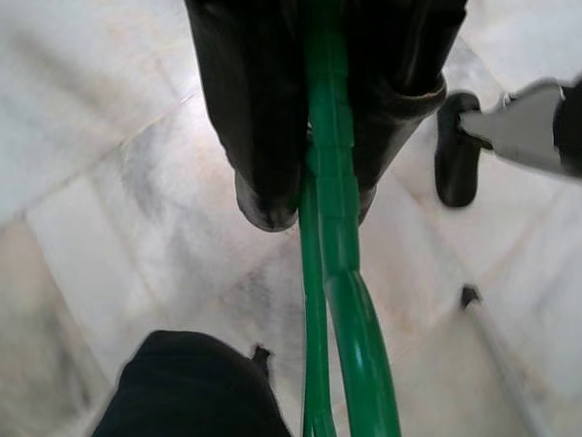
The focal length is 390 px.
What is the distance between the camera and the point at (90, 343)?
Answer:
The point at (90, 343) appears at a camera distance of 0.596 m.
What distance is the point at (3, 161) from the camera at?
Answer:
From the viewpoint of this photo, the point at (3, 161) is 0.590 m away.
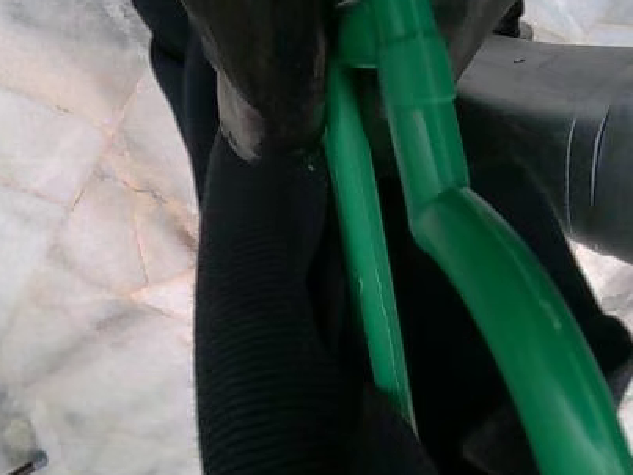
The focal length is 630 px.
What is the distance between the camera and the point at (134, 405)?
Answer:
The point at (134, 405) appears at a camera distance of 1.132 m.
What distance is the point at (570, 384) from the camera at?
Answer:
From the viewpoint of this photo, the point at (570, 384) is 0.073 m away.
